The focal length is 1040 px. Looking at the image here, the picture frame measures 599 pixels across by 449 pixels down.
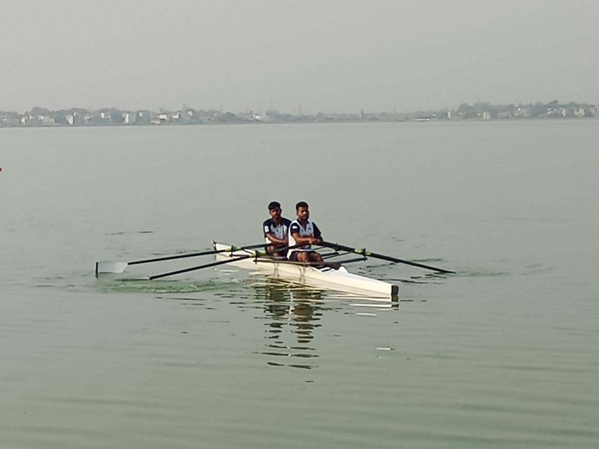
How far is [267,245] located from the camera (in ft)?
60.4

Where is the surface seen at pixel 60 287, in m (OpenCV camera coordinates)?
(-4.23, 1.12, 18.49)

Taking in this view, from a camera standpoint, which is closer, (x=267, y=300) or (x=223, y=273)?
(x=267, y=300)

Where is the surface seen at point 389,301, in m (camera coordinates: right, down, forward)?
(1.39, 1.19, 16.04)

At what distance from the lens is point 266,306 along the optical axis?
16.3 metres

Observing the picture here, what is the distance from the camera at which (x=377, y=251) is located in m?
23.5

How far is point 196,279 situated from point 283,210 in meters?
15.2

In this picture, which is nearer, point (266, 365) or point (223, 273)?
point (266, 365)

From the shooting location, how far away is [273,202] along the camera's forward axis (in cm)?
1841

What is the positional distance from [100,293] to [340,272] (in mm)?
4098

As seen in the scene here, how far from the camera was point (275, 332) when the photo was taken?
14.2 metres

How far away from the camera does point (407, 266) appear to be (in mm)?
20202

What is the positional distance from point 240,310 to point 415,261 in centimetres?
637

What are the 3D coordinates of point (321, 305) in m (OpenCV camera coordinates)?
(0.33, 1.25, 16.08)

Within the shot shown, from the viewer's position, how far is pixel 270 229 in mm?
18599

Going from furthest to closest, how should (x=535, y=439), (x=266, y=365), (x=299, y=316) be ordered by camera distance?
(x=299, y=316), (x=266, y=365), (x=535, y=439)

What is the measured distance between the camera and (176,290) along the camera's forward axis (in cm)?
1777

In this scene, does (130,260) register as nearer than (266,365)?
No

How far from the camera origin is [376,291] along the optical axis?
16.4m

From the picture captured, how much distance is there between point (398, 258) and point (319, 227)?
22.1ft

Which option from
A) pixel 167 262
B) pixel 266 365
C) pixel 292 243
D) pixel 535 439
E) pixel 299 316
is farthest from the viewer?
pixel 167 262

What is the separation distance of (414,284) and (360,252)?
124cm

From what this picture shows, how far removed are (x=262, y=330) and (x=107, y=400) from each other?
12.9ft
